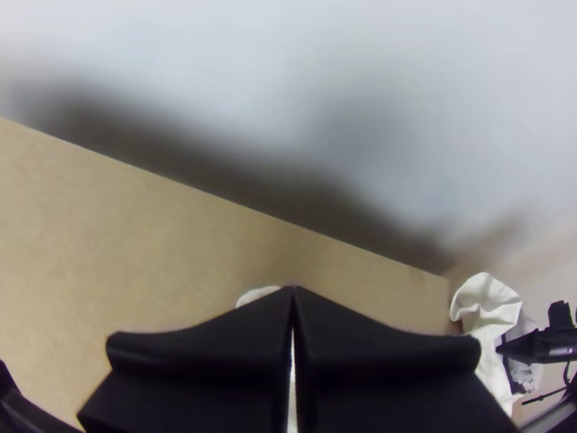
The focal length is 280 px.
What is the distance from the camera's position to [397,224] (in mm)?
625

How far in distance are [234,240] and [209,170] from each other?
291mm

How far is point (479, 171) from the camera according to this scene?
0.463 m

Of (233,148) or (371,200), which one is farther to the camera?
(371,200)

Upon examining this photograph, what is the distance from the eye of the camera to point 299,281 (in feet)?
0.718

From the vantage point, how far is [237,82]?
12.83 inches

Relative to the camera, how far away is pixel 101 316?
119 millimetres

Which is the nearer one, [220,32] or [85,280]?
[85,280]

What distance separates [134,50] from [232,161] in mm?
240

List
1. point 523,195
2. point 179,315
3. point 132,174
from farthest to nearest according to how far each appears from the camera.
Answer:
point 523,195 → point 132,174 → point 179,315

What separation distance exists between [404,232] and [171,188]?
605mm

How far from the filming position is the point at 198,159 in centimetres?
43.6

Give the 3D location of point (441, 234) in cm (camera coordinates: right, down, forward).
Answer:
(42.1, 4.8, 67.5)

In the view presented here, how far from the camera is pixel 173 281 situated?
0.157 metres

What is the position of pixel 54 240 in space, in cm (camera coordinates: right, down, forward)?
(-13.7, 1.3, 11.8)

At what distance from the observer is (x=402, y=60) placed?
0.295 metres

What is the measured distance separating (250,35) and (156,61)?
0.413 feet

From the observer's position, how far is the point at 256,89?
338 mm

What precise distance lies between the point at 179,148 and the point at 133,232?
0.965 feet

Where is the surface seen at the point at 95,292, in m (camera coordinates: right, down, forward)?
(-0.108, 0.042, 0.123)

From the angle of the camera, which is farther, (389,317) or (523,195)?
(523,195)

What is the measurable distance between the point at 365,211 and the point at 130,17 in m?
0.547

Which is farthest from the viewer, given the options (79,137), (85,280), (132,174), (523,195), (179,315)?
(523,195)
